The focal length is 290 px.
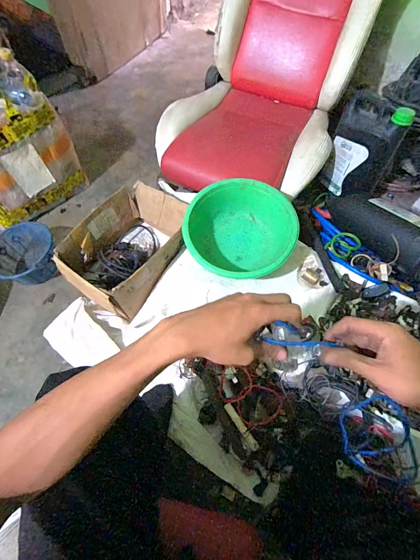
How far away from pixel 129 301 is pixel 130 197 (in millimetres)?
305

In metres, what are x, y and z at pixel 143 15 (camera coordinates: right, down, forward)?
(-0.319, -1.276, 1.393)

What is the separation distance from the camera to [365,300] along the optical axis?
2.314ft

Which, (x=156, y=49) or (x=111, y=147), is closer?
(x=111, y=147)

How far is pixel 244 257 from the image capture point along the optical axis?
78.8cm

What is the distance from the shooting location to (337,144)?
880 mm

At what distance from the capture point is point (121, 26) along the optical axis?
4.382ft

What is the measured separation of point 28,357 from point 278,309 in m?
0.76

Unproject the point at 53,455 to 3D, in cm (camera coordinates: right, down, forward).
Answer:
(-13.8, 15.5, 25.5)

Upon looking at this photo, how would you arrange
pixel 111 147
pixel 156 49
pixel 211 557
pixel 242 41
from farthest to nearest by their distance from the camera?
pixel 156 49, pixel 111 147, pixel 242 41, pixel 211 557

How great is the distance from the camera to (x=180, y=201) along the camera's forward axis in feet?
2.60

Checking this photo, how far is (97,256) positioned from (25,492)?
24.99 inches

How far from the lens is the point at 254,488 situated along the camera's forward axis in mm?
645

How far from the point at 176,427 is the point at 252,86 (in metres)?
1.12

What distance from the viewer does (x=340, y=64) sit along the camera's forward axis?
87.6cm

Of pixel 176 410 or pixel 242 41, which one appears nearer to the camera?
pixel 176 410

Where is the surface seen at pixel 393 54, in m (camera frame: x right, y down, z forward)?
(0.642, -0.790, 1.010)

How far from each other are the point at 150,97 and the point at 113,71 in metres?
0.27

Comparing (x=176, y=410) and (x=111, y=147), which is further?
(x=111, y=147)

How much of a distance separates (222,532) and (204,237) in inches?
26.95

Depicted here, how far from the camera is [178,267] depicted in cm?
75.8

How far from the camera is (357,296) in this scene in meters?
0.71

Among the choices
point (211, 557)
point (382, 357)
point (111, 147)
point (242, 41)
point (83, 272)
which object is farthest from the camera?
point (111, 147)
